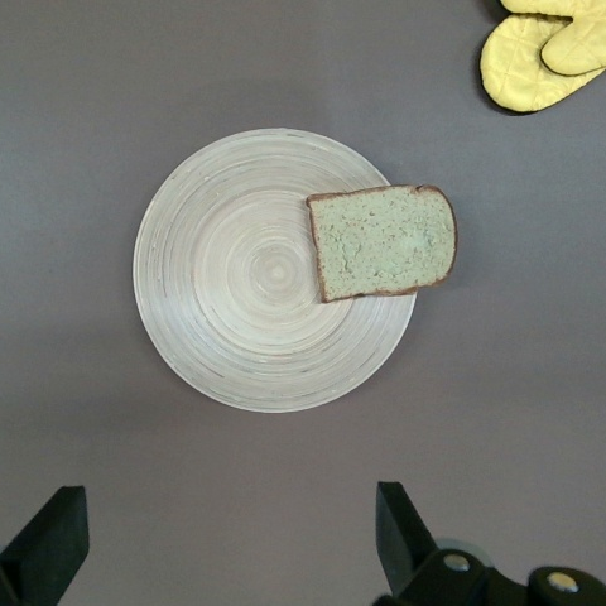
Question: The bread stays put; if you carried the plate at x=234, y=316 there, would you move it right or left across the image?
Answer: right

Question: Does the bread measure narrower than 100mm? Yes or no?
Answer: no

